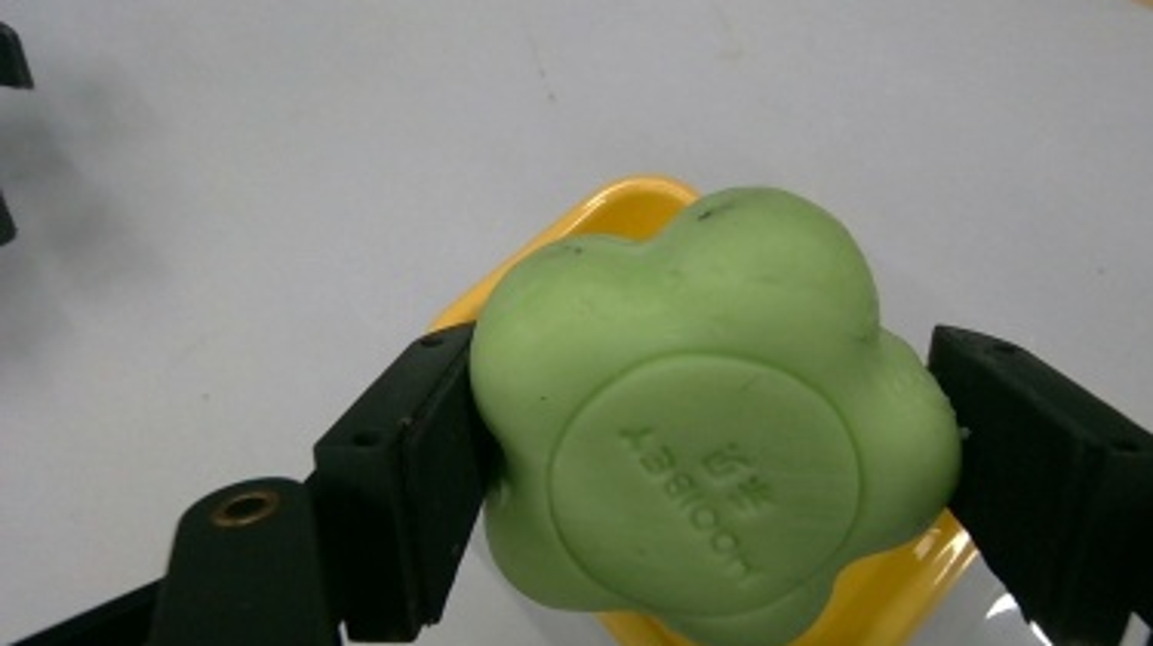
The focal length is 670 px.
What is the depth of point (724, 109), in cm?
24.4
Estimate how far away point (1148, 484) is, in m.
0.07
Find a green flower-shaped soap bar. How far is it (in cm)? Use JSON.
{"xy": [721, 426], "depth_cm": 7.2}
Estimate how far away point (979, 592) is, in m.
0.17
